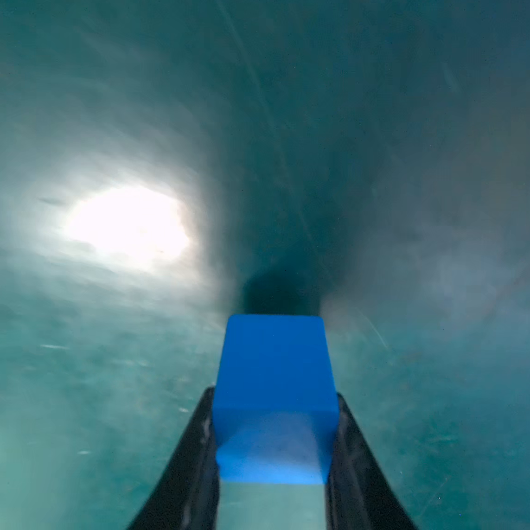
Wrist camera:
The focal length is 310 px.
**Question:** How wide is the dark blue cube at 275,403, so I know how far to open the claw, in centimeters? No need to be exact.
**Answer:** Around 3 cm across.

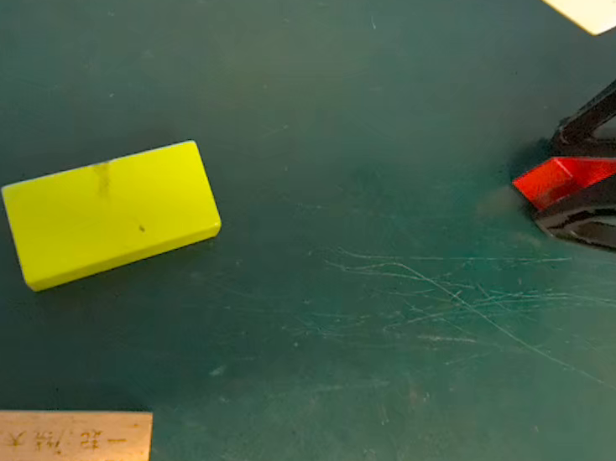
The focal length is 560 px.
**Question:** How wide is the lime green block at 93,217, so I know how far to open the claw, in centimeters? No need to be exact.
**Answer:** Around 3 cm across.

